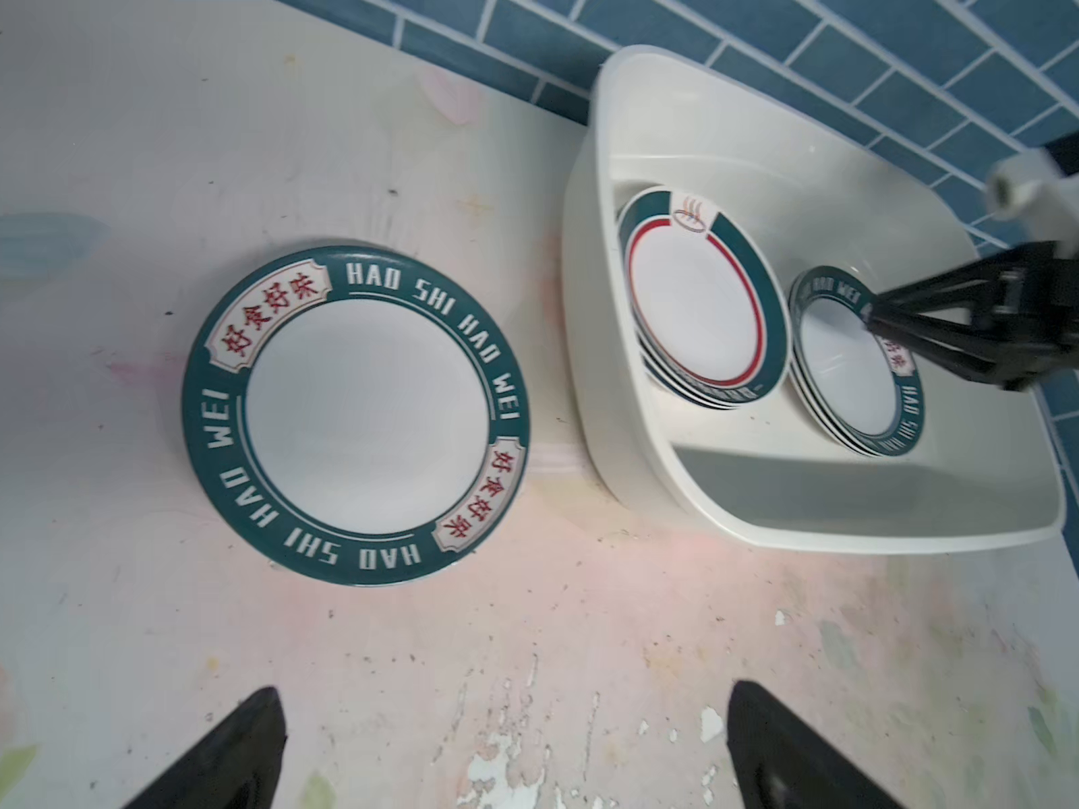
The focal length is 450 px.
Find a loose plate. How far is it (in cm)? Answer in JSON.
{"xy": [357, 413], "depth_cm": 25.8}
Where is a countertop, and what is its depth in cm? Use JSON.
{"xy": [50, 560], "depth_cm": 19.3}
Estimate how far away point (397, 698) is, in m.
0.231
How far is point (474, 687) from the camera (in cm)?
24.6
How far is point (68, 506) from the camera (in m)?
0.201
